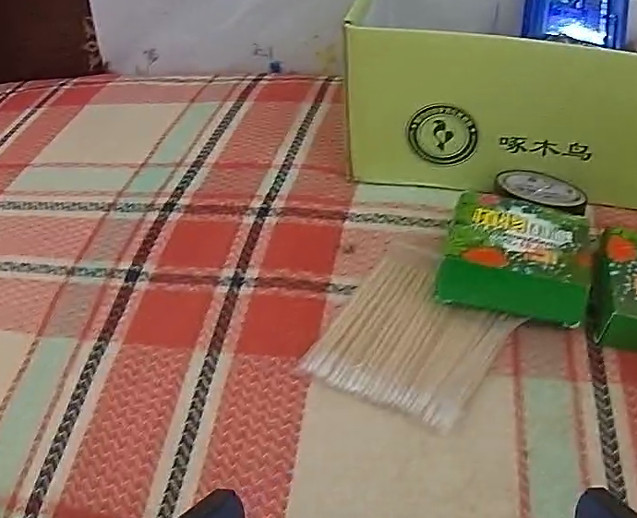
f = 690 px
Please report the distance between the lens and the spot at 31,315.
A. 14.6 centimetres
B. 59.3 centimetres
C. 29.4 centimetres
C
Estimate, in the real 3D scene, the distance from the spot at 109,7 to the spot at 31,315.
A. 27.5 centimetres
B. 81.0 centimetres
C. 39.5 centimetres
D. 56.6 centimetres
A
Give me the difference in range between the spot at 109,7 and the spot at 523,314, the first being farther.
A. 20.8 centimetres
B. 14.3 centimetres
A
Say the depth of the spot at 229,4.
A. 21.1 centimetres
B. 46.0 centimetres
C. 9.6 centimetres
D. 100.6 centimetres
B
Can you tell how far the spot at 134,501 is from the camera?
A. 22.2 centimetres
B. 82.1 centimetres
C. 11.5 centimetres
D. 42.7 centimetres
A
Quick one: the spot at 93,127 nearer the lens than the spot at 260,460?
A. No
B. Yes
A
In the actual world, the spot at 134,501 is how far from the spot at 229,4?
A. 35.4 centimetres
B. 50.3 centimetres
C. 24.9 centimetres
A
